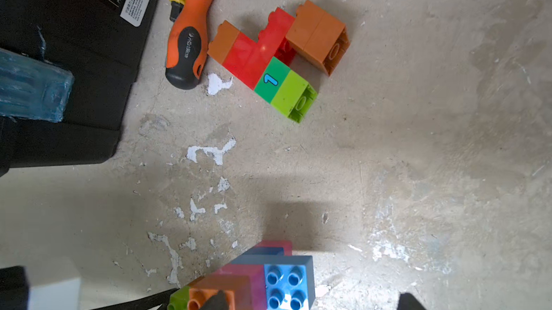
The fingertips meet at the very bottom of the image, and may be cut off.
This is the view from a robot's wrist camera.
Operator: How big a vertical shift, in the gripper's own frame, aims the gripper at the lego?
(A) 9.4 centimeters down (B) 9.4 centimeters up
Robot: (B) 9.4 centimeters up
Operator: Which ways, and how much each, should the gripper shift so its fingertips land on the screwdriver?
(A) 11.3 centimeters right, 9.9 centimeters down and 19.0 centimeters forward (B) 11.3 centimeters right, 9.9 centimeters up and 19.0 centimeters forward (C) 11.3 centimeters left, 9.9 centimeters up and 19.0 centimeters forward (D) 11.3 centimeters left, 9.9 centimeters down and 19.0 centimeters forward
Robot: (C) 11.3 centimeters left, 9.9 centimeters up and 19.0 centimeters forward
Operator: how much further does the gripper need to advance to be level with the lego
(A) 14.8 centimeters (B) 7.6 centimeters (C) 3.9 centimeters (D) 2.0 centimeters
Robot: (A) 14.8 centimeters
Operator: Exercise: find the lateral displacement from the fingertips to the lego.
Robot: 0.4 centimeters right.
